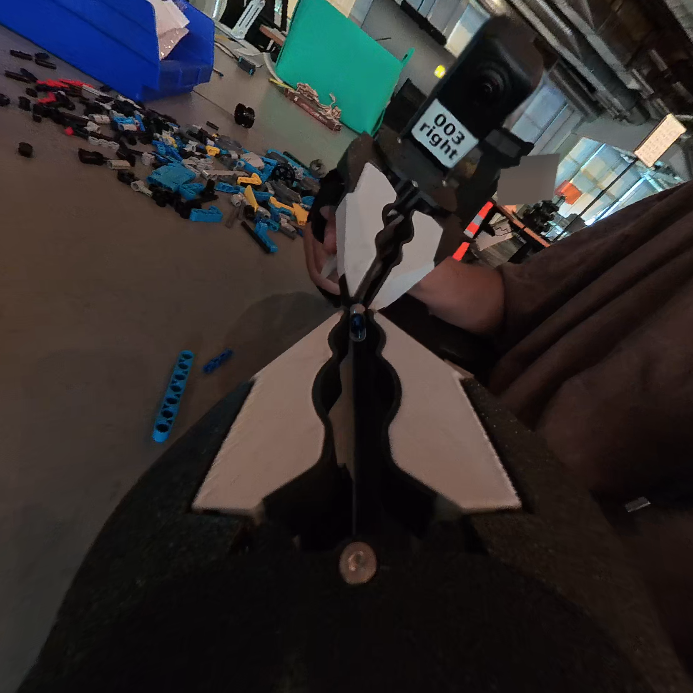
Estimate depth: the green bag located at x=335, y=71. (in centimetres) 115.3
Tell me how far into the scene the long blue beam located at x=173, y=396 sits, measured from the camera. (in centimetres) 17.8
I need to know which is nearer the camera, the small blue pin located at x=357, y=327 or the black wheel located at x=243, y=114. small blue pin
